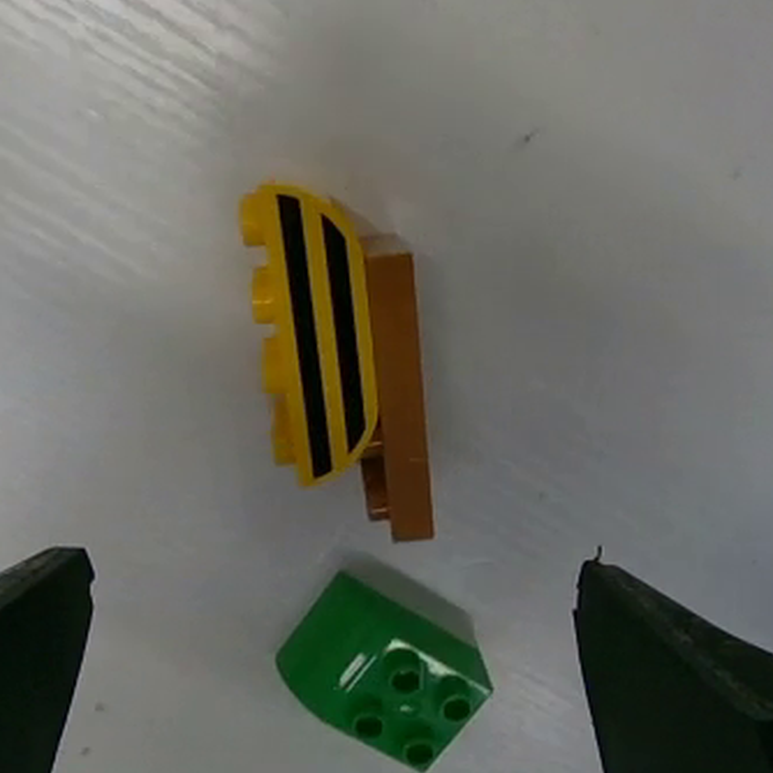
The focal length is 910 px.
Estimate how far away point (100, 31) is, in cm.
18.9
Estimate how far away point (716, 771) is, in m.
0.091
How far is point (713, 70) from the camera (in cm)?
20.0
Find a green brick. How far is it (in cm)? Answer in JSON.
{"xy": [385, 667], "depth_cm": 23.0}
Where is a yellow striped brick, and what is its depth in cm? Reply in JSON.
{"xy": [313, 334], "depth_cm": 18.6}
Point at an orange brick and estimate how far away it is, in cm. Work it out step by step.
Location: (403, 396)
Edge pixels: (381, 250), (402, 539)
Size in pixels = sqrt((402 - 381)**2 + (539 - 250)**2) = 290 px
Real size ~ 6.3 cm
Distance = focal length * real size / size in pixels = 910 * 6.3 / 290 = 19.8 cm
